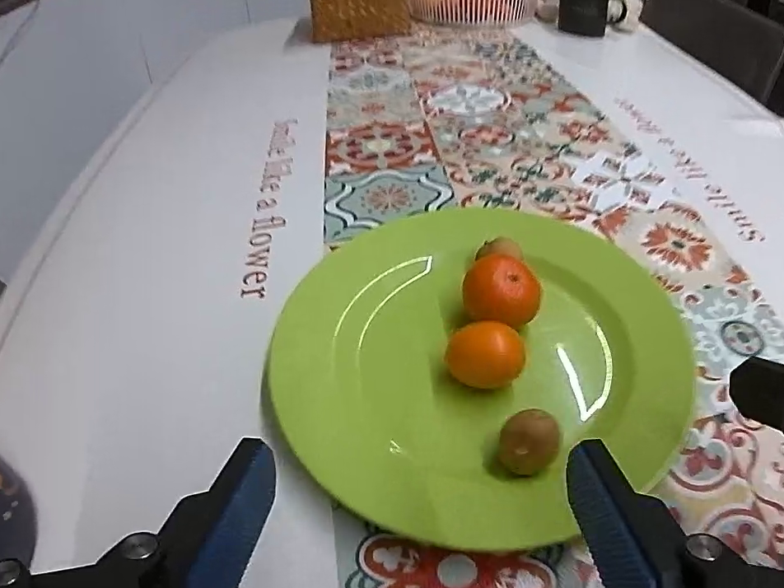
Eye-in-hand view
**Question:** Could a parallel gripper set to 52 millimetres close around the small orange @ 483,356?
**Answer:** yes

**Question:** How far does the camera sit from the small orange @ 483,356, in mm?
**Answer:** 231

**Question:** What depth does the camera see the green plate at, in mm?
**Answer:** 235

